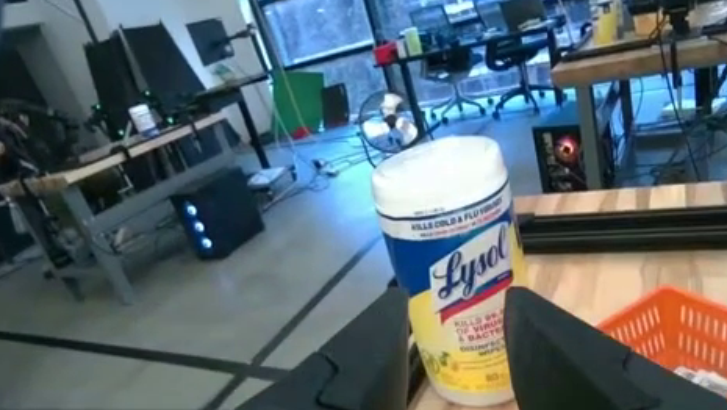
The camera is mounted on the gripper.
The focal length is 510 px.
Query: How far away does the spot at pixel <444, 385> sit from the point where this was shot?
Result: 0.44 m
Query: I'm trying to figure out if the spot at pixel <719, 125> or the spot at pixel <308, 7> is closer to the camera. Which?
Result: the spot at pixel <719, 125>
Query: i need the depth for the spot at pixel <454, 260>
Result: 0.38 m
